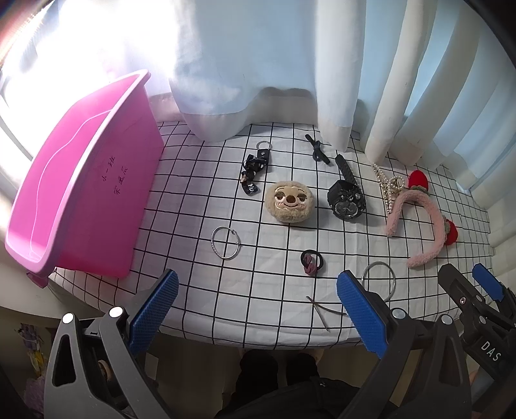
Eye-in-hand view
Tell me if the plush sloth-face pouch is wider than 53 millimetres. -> yes
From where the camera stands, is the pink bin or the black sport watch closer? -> pink bin
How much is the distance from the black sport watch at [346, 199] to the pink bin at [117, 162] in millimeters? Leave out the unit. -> 344
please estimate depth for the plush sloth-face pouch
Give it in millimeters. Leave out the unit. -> 289
